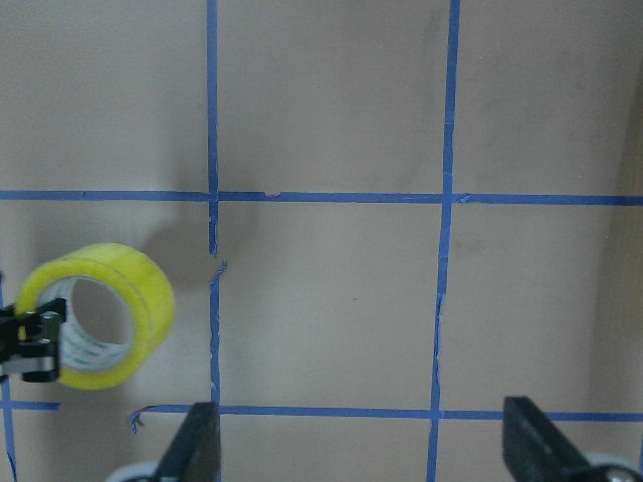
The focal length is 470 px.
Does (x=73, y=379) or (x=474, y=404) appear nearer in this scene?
(x=73, y=379)

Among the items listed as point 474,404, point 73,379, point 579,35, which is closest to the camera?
point 73,379

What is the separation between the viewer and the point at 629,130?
0.472m

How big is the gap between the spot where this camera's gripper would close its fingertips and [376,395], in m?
0.375

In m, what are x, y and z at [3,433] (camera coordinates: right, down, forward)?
(-0.366, 0.219, 0.531)

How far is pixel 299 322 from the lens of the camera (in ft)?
1.661

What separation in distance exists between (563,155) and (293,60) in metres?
0.290

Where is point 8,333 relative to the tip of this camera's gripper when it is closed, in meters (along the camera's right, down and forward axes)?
(-0.243, 0.010, 0.181)

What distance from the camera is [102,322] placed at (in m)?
0.511

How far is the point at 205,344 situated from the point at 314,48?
33.3cm

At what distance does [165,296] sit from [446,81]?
345 millimetres

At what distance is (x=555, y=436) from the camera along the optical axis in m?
0.119

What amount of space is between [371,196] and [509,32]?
0.691 ft

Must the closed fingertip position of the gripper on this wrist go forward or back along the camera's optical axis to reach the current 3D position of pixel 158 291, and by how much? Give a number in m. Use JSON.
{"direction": "forward", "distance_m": 0.263}

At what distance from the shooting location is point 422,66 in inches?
18.39

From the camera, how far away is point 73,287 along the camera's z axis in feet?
1.661

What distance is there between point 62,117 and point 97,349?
24.3 cm

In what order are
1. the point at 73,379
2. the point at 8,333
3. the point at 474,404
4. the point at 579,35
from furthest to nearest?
the point at 474,404 > the point at 579,35 > the point at 73,379 > the point at 8,333

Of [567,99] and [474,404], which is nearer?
[567,99]

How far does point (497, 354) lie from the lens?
0.507 meters

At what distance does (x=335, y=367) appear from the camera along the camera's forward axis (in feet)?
1.681

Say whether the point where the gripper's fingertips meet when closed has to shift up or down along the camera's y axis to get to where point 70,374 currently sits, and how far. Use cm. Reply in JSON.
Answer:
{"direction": "down", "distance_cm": 5.5}

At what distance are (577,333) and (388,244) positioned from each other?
0.744ft

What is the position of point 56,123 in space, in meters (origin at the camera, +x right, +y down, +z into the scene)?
(-0.276, -0.124, 0.482)

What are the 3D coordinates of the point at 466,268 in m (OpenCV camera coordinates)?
(0.152, 0.028, 0.494)

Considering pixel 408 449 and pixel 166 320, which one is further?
pixel 408 449

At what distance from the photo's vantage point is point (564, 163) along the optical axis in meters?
0.477
